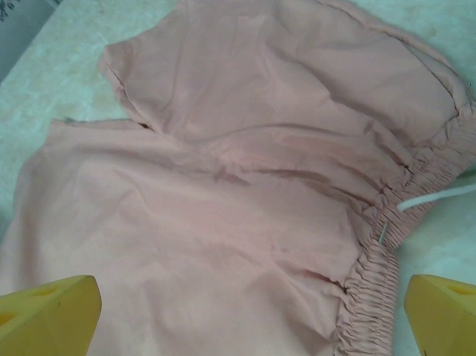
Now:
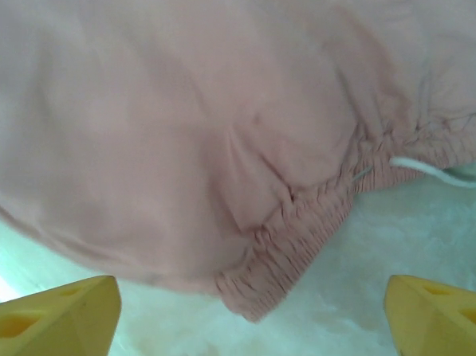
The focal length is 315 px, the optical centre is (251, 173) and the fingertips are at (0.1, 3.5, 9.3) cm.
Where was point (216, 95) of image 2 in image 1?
[252, 250]
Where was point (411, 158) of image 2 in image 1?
[417, 193]
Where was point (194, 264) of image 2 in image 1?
out of view
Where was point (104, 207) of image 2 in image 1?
out of view
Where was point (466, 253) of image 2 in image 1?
out of view
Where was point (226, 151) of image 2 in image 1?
[284, 282]
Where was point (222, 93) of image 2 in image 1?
[255, 246]
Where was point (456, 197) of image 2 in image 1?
out of view
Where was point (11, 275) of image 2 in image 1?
out of view
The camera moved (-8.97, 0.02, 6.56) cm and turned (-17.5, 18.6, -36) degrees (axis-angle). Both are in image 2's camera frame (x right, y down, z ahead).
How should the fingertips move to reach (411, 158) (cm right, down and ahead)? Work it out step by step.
In image 1: (417, 193)
Lens distortion: small
Without the rotation = (417, 193) rotated by (17.5, -18.6, 36) degrees = (296, 159)
Parallax in x = 296 - 411 = -115 px
Pixels from centre = 296 - 251 = 45 px
Depth = (focal length × move right - pixels from centre × move ahead) / parallax = (315 × (-8.97) - 45 × 6.56) / (-115) = (-2825.55 - 295.2) / (-115) = -3120.75 / (-115) = 27.1 cm
Right of the camera = (x - centre x) × depth / focal length = (411 - 251) × 27.1 / 315 = 13.8 cm
Down from the camera = (y - centre y) × depth / focal length = (158 - 173) × 27.1 / 315 = -1.3 cm
Offset = (right, down, depth) - fingertips = (13.8, -1.3, 27.1) - (0.1, 3.5, 9.3) = (13.7, -4.8, 17.8) cm
Is that point where the fingertips would close? no
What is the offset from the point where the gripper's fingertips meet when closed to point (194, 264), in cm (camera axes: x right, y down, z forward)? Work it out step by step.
In image 1: out of view, so can't triangulate
Depth by eye ≈ 21.9 cm
Right of the camera = (x - centre x) × depth / focal length = (194 - 251) × 21.9 / 315 = -4.0 cm
Down from the camera = (y - centre y) × depth / focal length = (264 - 173) × 21.9 / 315 = 6.3 cm
Offset = (right, down, depth) - fingertips = (-4.0, 6.3, 21.9) - (0.1, 3.5, 9.3) = (-4.1, 2.8, 12.6) cm
Is that point where the fingertips would close? no
